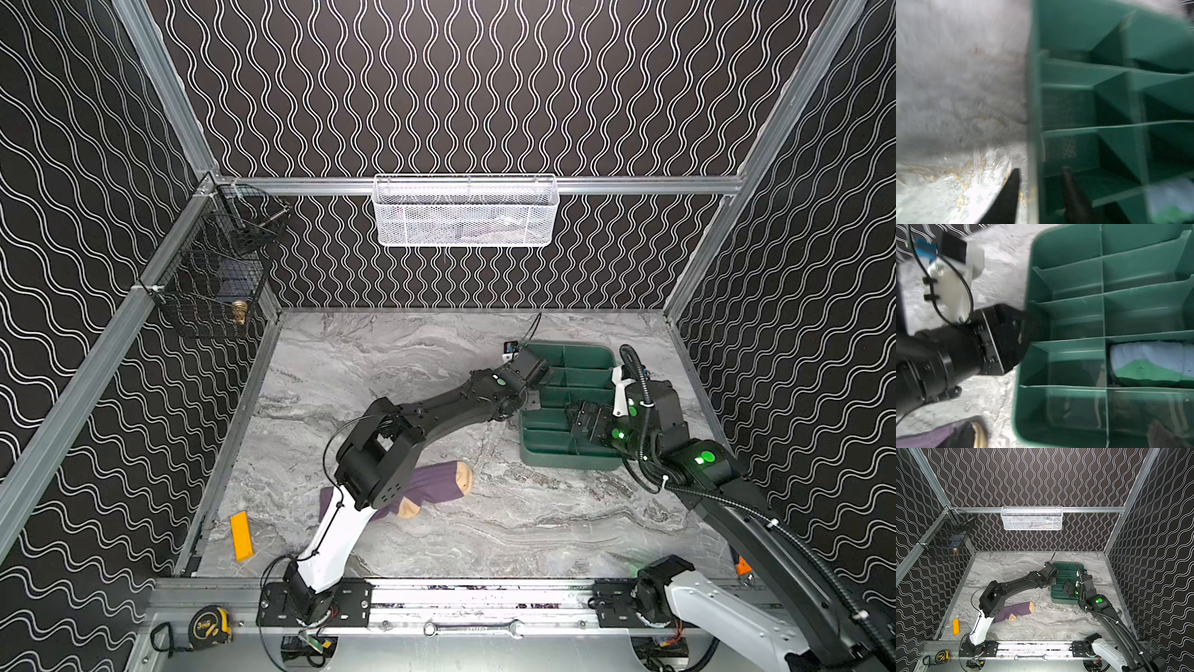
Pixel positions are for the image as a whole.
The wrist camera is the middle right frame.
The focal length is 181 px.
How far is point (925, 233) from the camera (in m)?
0.586
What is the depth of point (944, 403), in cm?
38.5
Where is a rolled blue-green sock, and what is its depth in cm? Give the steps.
Pixel: (1157, 364)
Endpoints: (1156, 381), (1157, 341)
Span in the image = sqrt((1157 - 1156)^2 + (381 - 341)^2) = 40 px
Real span: about 4.4 cm
Distance = focal length * real span / span in the image = 181 * 4.4 / 40 = 19.9 cm
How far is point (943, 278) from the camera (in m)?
0.178
